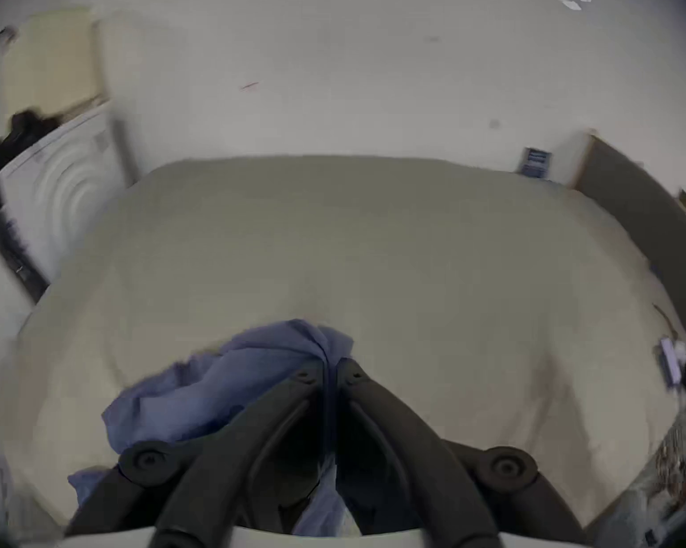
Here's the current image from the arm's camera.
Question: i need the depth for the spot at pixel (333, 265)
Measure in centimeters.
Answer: ~45.6 cm.

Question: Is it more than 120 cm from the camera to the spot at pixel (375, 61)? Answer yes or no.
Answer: No.

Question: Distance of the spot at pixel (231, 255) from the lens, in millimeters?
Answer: ~461 mm.

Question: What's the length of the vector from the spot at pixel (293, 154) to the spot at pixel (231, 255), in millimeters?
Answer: ~609 mm.

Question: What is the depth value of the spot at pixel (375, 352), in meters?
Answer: ~0.343 m.

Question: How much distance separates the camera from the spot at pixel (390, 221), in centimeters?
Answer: ~56.2 cm.

